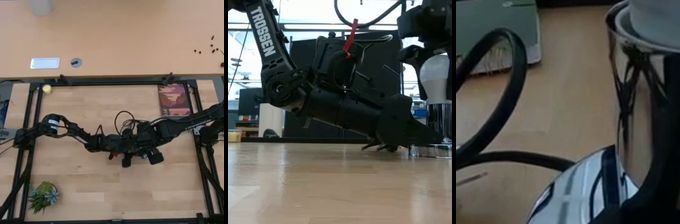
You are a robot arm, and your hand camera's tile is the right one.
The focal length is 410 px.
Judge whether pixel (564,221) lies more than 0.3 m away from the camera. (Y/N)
N
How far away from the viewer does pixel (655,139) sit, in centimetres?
8.2 cm
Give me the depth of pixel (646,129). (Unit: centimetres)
8.3 cm
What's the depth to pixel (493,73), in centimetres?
33.0 cm
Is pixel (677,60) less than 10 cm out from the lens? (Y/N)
Y
